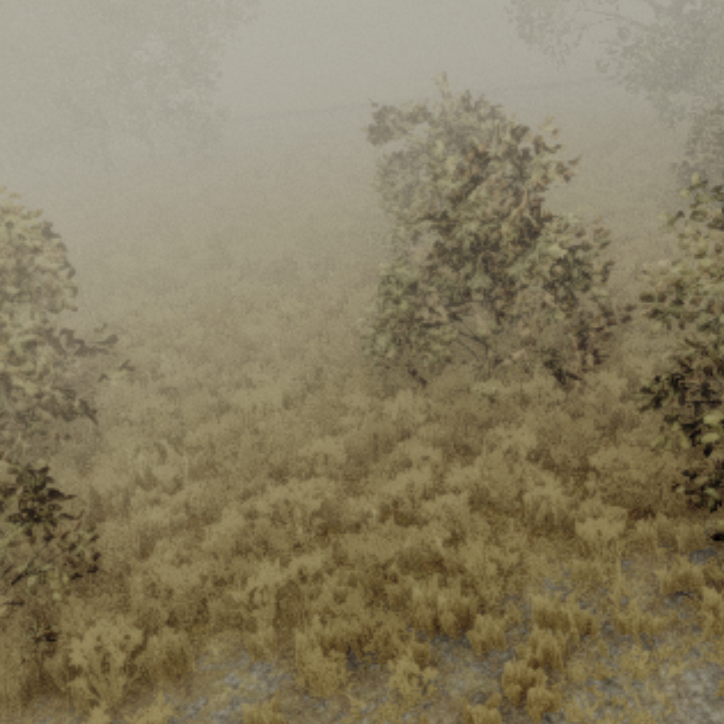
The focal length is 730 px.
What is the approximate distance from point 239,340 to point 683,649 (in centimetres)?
892

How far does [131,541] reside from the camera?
7.58m

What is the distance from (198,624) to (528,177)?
7038 mm

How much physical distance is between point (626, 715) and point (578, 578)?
149 cm

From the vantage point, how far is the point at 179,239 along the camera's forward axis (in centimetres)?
1925

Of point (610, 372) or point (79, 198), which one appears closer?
point (610, 372)

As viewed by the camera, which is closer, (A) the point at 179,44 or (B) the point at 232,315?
(B) the point at 232,315

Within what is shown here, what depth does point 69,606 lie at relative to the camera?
6754 millimetres

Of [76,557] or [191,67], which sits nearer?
[76,557]

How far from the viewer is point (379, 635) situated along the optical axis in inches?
236

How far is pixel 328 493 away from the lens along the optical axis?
26.0ft

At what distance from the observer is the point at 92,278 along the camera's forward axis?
16746mm

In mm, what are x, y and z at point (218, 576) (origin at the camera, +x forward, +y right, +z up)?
(6898, -1318, -2020)

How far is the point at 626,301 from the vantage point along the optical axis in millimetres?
11907

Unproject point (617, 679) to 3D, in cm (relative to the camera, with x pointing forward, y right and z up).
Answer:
(541, 198, -245)

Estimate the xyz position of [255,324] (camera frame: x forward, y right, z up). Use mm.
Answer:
(12837, -1788, 619)

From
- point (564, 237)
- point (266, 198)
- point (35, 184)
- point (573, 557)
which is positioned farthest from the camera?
point (35, 184)

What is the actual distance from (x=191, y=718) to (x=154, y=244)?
15.4 meters

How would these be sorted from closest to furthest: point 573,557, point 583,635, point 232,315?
1. point 583,635
2. point 573,557
3. point 232,315

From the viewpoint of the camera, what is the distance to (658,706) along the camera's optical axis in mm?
5133

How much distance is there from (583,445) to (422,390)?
9.53 ft

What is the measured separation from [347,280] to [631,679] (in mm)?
10457
